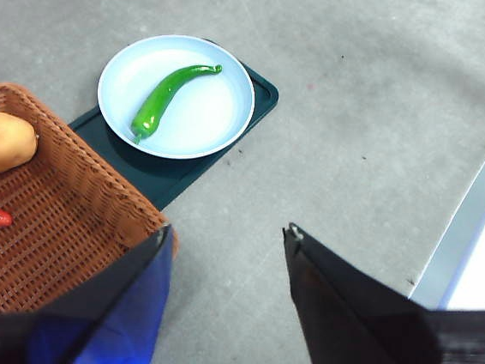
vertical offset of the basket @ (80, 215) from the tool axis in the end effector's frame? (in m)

Down: 0.134 m.

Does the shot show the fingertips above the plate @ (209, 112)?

No.

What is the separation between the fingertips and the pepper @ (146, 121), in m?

0.365 m.

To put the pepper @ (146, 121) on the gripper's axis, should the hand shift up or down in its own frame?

Down.

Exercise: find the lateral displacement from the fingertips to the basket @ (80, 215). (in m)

Left: 0.162 m.

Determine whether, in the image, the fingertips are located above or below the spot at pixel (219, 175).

Below.

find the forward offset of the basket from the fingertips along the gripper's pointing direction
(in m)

0.259 m.

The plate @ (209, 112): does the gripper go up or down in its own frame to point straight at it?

Down.

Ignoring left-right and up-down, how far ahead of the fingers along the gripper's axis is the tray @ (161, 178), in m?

0.314 m.

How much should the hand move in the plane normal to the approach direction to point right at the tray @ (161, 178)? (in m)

Left: 0.083 m, down: 0.115 m.

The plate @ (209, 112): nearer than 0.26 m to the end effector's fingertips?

No.

